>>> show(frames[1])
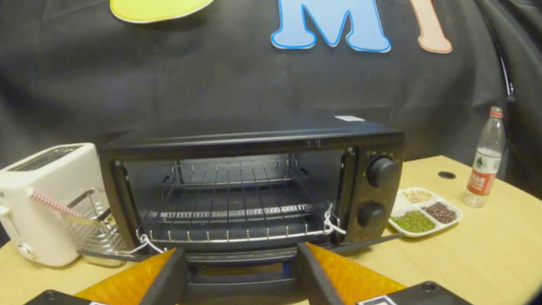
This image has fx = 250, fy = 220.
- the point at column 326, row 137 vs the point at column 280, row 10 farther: point at column 280, row 10
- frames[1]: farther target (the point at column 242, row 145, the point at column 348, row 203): point at column 348, row 203
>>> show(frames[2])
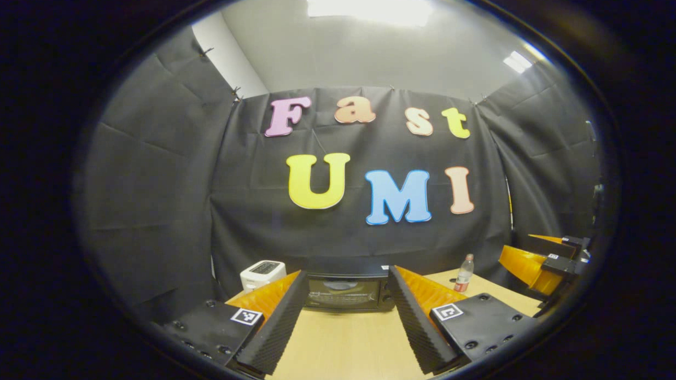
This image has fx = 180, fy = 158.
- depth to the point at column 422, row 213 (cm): 87.3
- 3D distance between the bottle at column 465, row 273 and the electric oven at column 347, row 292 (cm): 47.2
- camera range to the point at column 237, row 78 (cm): 149.3
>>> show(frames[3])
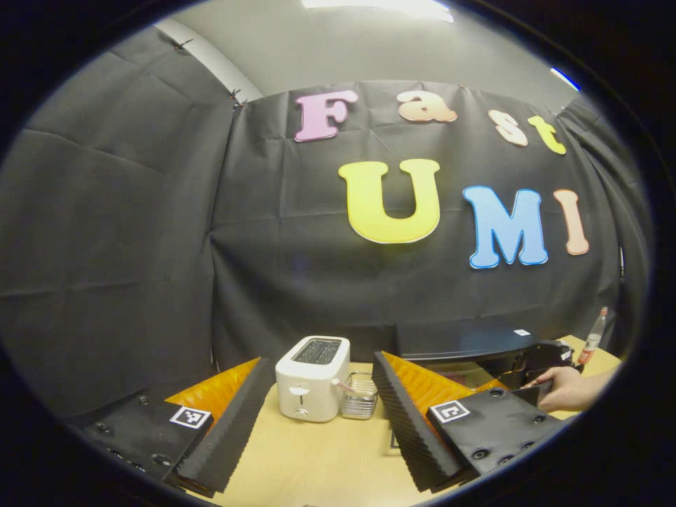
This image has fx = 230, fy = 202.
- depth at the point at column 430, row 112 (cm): 75.8
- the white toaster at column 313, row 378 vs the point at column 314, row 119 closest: white toaster at column 313, row 378
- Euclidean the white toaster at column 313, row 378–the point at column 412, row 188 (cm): 70.2
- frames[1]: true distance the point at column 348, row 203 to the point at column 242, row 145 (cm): 15.7
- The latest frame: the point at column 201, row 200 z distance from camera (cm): 69.2
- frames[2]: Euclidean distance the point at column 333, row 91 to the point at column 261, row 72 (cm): 190.3
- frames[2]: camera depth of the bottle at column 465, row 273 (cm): 47.8
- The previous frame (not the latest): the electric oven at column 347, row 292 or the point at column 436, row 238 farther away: point at column 436, row 238
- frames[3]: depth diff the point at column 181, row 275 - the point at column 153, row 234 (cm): 7.8
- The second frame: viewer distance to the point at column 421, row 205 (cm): 88.3
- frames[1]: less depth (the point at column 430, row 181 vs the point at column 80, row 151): point at column 80, row 151
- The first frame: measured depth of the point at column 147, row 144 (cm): 22.3
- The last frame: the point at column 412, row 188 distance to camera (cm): 72.5
